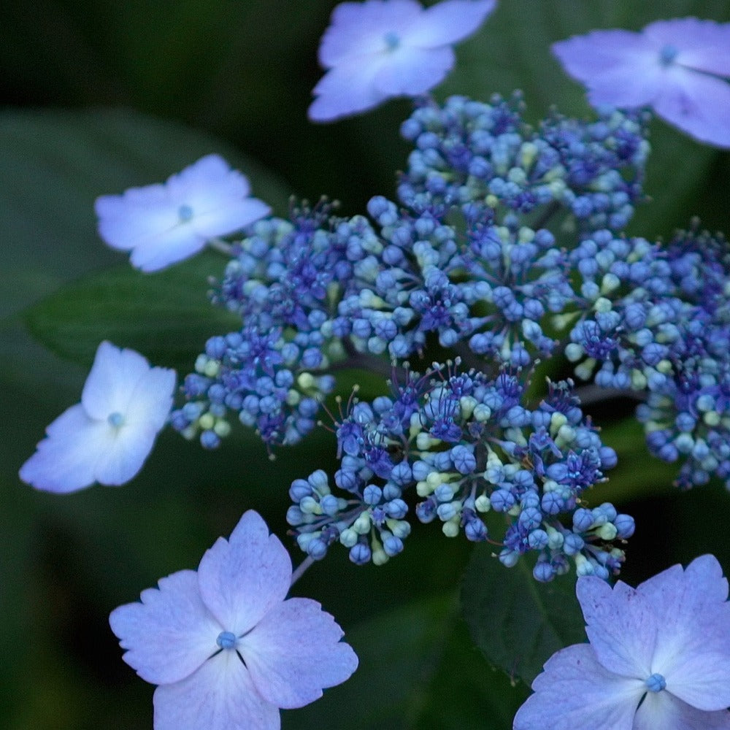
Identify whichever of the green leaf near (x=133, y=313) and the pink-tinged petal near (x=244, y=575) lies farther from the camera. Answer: The green leaf.
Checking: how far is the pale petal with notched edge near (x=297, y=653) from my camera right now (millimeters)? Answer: 214 mm.
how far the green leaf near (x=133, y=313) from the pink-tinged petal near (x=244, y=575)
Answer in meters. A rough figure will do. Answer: 0.07 m.
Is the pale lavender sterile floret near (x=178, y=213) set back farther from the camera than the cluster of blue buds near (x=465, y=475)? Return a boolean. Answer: True
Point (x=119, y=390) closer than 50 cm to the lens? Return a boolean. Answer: True
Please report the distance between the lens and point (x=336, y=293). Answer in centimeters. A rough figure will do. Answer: 24 cm.
